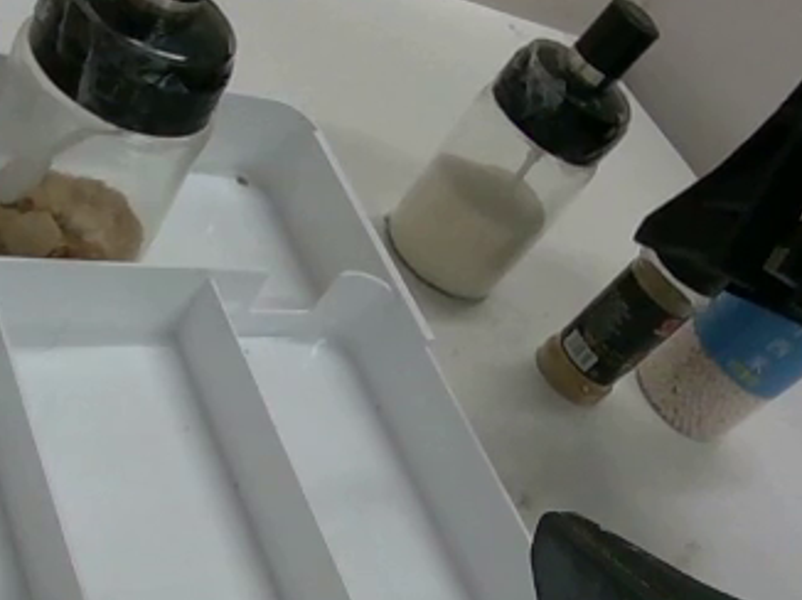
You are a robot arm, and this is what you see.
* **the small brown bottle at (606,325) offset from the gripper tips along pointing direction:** 233mm
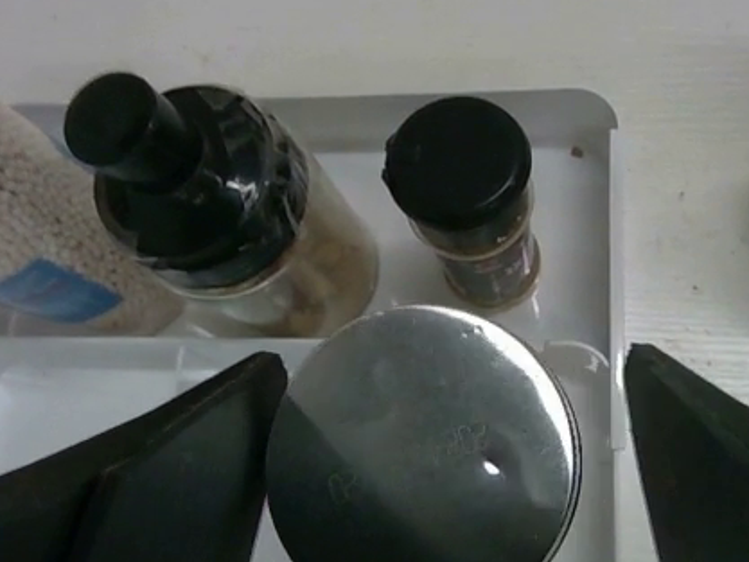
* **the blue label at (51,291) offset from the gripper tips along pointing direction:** 68mm
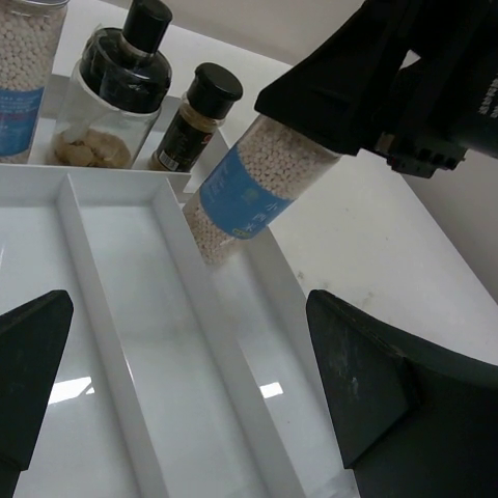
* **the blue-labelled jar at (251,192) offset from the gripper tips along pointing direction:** 123mm
